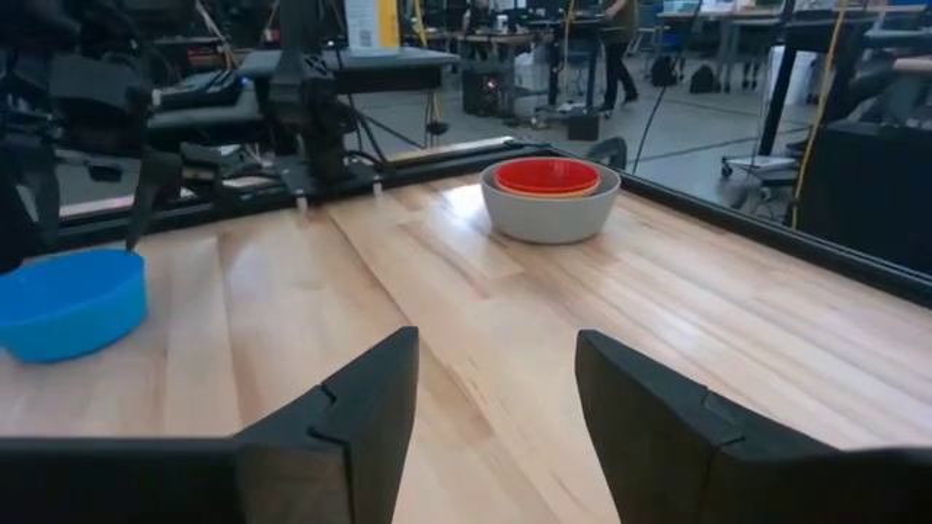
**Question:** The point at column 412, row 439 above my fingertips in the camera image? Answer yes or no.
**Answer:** no

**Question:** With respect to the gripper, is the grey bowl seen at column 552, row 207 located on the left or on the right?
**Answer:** right

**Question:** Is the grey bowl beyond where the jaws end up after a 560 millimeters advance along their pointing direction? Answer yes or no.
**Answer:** no

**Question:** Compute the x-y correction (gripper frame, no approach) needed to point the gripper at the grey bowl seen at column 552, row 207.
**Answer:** right: 83 millimeters, down: 60 millimeters

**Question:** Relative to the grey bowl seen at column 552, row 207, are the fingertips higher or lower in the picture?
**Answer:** lower

